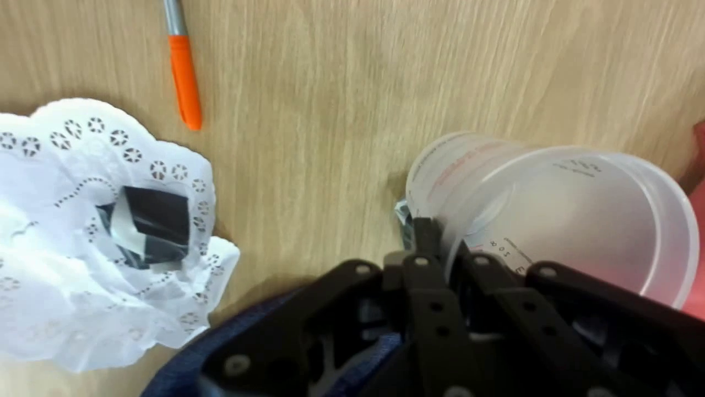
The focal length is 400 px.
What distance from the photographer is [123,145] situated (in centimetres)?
29.6

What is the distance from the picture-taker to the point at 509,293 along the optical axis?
103 millimetres

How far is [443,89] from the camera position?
0.981ft

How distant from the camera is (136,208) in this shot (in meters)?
0.28

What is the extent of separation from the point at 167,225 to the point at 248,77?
0.12 metres

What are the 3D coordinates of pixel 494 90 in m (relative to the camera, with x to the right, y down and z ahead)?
(0.103, -0.081, 0.301)

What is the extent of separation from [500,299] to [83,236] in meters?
0.32

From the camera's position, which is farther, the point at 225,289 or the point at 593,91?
the point at 225,289

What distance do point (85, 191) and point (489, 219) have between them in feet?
0.94

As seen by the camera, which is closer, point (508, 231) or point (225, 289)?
point (508, 231)

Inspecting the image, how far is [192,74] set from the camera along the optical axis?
0.28 metres

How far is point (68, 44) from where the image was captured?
0.28 m

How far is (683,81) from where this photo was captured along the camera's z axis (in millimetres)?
304

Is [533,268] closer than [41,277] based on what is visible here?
Yes

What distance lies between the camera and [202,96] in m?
0.29

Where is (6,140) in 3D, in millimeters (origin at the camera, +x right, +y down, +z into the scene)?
(-247, -42, 286)

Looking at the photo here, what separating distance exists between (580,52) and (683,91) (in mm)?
90

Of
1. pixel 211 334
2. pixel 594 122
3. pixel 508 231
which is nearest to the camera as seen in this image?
pixel 508 231

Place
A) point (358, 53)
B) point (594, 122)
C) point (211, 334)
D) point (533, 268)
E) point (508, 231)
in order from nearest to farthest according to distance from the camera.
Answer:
1. point (533, 268)
2. point (508, 231)
3. point (358, 53)
4. point (594, 122)
5. point (211, 334)

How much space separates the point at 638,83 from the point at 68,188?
0.43m

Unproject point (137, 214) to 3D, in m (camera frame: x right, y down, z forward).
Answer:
(-0.150, 0.010, 0.277)

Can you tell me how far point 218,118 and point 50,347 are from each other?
0.24 metres

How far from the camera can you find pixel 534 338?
8.7 centimetres
